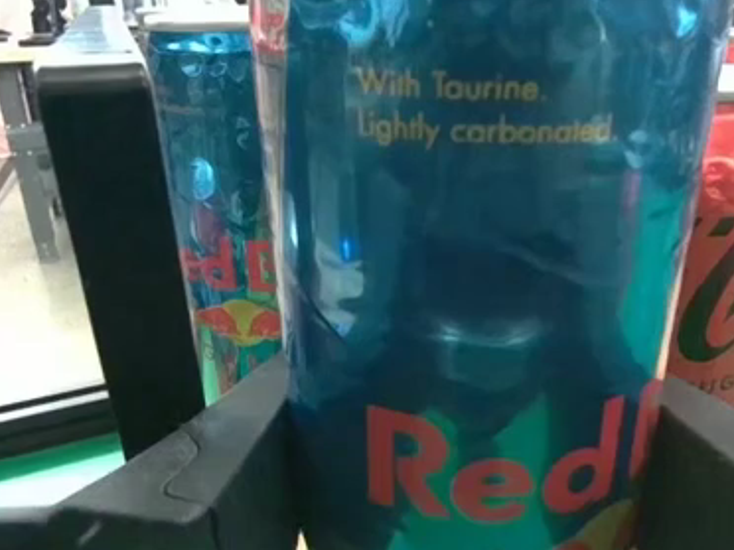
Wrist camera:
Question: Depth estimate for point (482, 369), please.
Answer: Somewhere near 61 mm.

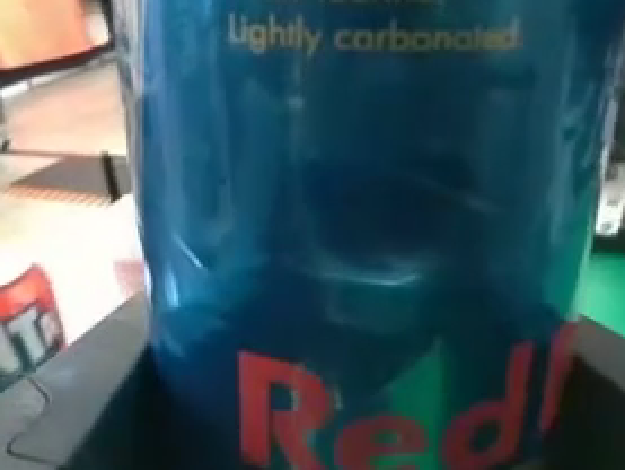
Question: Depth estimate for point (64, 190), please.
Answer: Somewhere near 3406 mm.

